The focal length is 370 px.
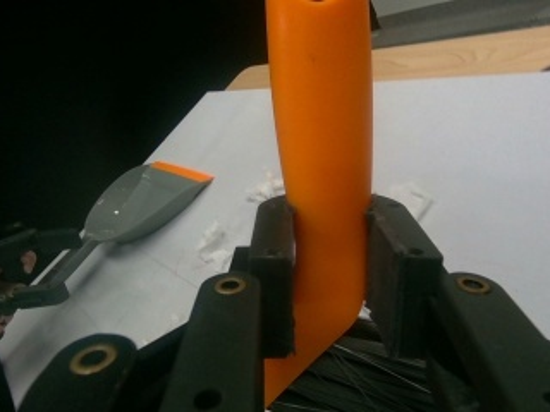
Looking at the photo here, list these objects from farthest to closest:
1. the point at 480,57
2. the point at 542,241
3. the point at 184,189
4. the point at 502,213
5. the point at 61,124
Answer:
the point at 61,124
the point at 184,189
the point at 480,57
the point at 502,213
the point at 542,241

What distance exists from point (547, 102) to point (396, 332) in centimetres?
29.7

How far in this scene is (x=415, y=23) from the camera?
5.379 ft

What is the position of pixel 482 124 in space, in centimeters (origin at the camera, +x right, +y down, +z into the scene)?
(17.3, -6.8, 30.2)

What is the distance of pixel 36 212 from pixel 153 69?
462mm

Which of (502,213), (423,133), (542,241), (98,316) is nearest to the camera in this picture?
(542,241)

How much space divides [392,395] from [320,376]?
0.158 ft

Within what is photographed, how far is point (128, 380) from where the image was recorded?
2.21 inches

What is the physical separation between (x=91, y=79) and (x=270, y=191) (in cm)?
74.5

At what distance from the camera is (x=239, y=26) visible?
117.1 cm

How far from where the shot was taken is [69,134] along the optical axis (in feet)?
3.010

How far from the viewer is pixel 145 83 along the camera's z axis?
1.013m

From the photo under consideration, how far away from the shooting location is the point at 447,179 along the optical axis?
288 millimetres

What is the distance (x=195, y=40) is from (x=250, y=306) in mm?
1154

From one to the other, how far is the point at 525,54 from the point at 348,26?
372mm

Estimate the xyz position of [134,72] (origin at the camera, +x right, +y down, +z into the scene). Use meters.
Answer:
(-0.363, -0.347, 0.990)

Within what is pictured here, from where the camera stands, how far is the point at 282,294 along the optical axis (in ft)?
0.248

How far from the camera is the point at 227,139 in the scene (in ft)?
1.748

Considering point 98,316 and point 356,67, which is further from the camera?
point 98,316

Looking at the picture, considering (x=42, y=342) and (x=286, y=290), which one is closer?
(x=286, y=290)

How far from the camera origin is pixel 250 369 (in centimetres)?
5.2

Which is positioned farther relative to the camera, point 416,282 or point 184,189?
point 184,189

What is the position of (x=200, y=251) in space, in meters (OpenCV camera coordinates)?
(-0.079, 0.049, 0.404)
